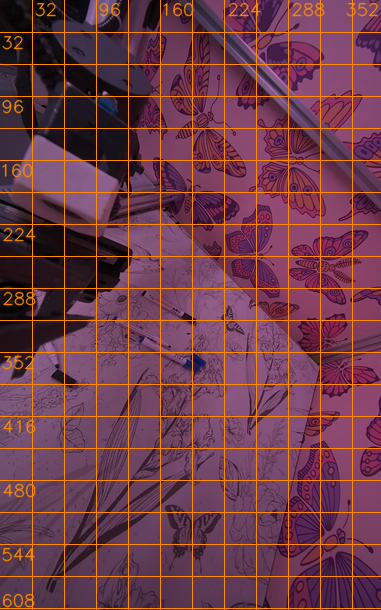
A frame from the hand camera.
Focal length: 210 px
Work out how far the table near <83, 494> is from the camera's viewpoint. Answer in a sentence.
Looking through the camera, the table near <83, 494> is about 295 millimetres away.
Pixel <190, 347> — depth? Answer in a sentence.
The picture puts pixel <190, 347> at a depth of 494 millimetres.
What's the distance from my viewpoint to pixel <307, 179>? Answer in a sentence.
The camera's distance to pixel <307, 179> comes out to 534 millimetres.
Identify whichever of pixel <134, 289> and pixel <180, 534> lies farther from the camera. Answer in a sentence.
Of pixel <134, 289> and pixel <180, 534>, the more remote from the camera is pixel <134, 289>.
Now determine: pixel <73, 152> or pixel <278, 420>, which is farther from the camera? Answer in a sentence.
Comparing pixel <73, 152> with pixel <278, 420>, the object at greater depth is pixel <278, 420>.
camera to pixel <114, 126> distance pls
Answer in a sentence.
The estimated depth of pixel <114, 126> from the camera is 90 millimetres.
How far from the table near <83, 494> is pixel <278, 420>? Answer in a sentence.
A straight line from pixel <278, 420> to the table near <83, 494> would be 397 millimetres long.
